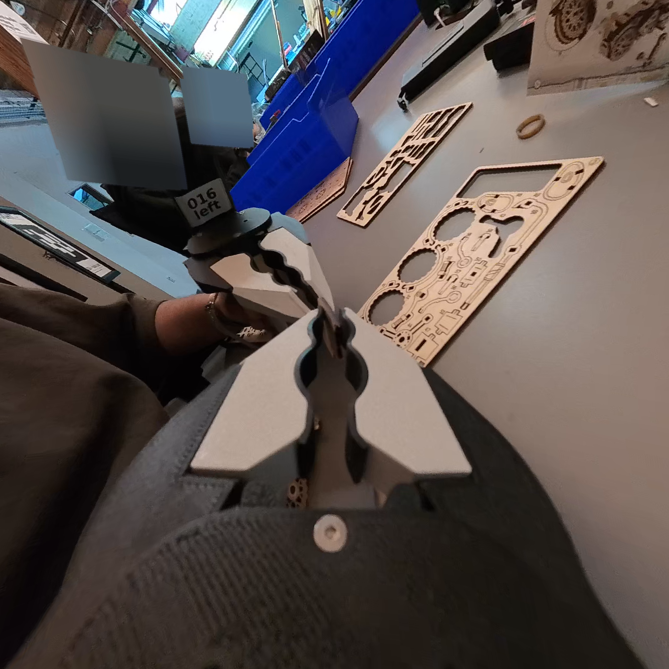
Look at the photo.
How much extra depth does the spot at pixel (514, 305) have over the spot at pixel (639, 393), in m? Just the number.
0.051
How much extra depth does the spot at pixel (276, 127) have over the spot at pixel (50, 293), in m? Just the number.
0.283
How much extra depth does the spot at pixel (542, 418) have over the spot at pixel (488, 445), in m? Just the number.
0.055
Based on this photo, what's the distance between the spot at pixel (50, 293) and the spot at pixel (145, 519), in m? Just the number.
0.424
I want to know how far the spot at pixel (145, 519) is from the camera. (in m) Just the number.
0.055
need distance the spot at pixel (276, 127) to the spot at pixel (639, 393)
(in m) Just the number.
0.738
